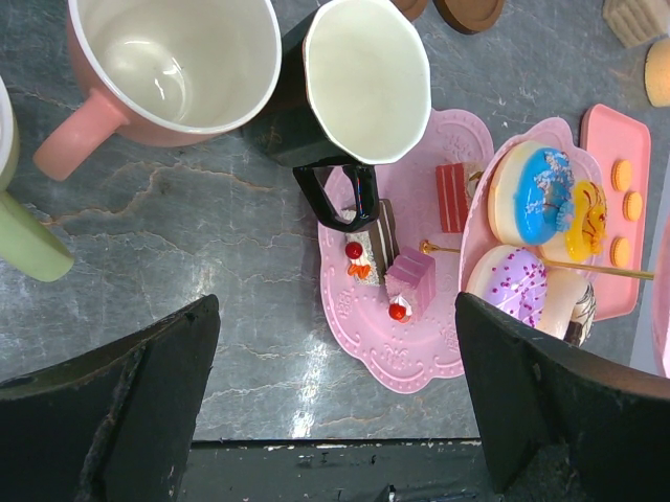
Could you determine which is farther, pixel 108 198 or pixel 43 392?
pixel 108 198

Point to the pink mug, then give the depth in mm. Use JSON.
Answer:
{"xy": [158, 63], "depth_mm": 243}

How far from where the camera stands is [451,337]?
1.375 feet

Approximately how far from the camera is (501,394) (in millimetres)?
106

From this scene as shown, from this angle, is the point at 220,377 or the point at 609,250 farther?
the point at 609,250

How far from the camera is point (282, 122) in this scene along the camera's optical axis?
0.214 m

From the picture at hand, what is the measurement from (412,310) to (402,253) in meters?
0.048

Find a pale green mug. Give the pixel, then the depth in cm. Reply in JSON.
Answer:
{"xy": [26, 246], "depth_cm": 14.9}

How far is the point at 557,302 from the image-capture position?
305 mm

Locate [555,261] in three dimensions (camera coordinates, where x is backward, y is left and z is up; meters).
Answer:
(-0.295, -0.155, -0.007)

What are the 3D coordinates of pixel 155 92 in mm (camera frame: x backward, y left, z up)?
(-244, 111, 96)

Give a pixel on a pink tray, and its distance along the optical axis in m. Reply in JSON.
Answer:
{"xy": [607, 130], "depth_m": 0.591}

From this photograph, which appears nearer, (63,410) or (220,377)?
(63,410)

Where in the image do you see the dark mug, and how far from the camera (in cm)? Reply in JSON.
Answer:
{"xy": [361, 78], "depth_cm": 25.3}

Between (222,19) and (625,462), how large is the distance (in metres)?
0.224

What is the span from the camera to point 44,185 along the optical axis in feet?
0.728

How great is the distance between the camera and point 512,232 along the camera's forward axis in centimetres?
25.9

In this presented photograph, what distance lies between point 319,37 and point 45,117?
15.4cm

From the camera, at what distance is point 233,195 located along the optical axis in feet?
0.931

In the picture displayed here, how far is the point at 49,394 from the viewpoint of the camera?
6.5 centimetres

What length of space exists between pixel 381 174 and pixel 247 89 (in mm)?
173
